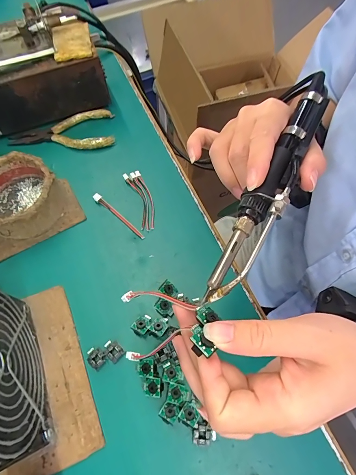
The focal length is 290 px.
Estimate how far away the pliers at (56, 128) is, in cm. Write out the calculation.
Opposite edges: (9, 144), (114, 115)
Physical span across the line of sight ≈ 13.7 cm
Apparent span = √((114 − 9)² + (144 − 115)²) = 109 px
Distance = focal length × physical span / apparent span = 290 × 13.7 / 109 = 36.4 cm
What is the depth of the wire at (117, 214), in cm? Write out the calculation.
Opposite edges: (94, 194), (142, 239)
Physical span across the line of sight ≈ 7.2 cm
Apparent span = √((142 − 94)² + (239 − 194)²) = 66 px
Distance = focal length × physical span / apparent span = 290 × 7.2 / 66 = 31.6 cm
